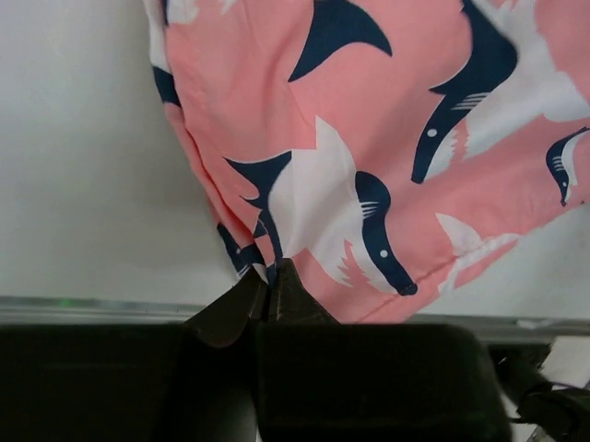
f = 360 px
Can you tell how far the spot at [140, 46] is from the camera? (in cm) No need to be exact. approximately 24 cm
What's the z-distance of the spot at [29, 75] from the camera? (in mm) approximately 228 mm
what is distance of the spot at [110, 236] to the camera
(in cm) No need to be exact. approximately 29 cm
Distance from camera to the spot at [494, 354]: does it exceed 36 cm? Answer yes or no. yes
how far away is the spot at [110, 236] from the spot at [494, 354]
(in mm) approximately 566 mm
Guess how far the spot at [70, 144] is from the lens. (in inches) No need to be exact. approximately 10 in
